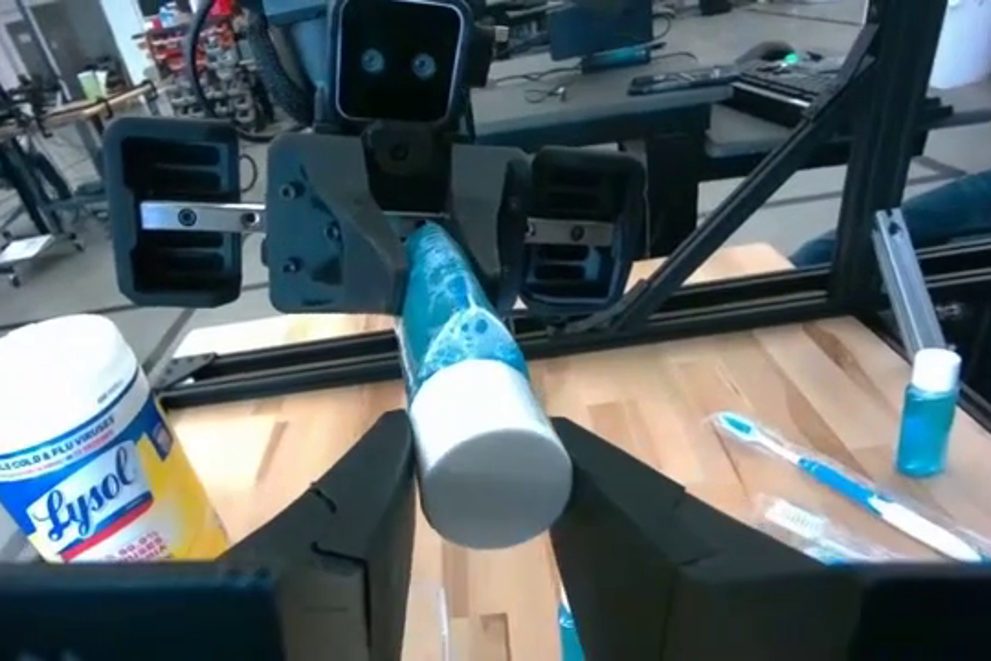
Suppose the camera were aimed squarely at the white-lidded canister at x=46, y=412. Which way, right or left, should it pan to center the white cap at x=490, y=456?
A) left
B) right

B)

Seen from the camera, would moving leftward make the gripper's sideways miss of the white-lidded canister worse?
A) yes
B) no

B)

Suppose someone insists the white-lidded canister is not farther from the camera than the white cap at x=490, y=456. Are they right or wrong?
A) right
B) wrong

B)

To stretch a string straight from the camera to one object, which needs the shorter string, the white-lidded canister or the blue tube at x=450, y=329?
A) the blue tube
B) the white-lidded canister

A)

